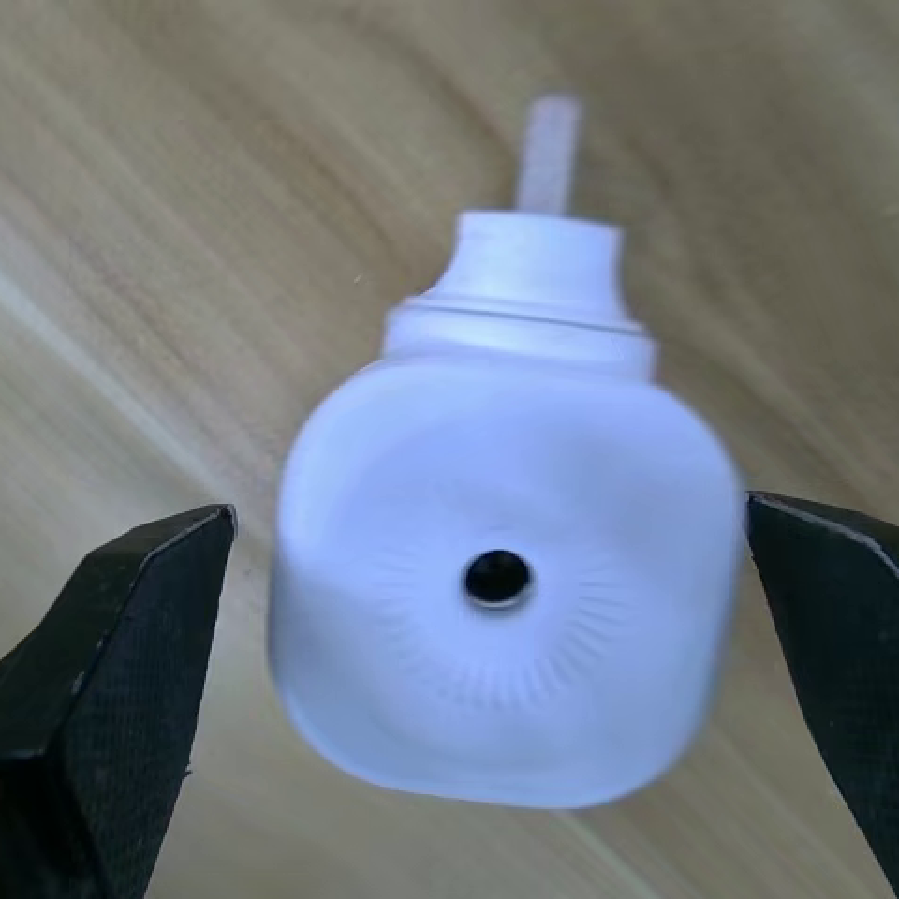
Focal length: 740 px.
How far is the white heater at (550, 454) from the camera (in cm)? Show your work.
Real size: about 5.3 cm
Endpoints: (311, 416), (740, 485)
Size in the image = sqrt((740 - 311)^2 + (485 - 416)^2) = 435 px
Distance = focal length * real size / size in the image = 740 * 5.3 / 435 = 9.0 cm
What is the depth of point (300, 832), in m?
0.148
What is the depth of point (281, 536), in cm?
9.1
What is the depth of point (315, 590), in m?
0.090
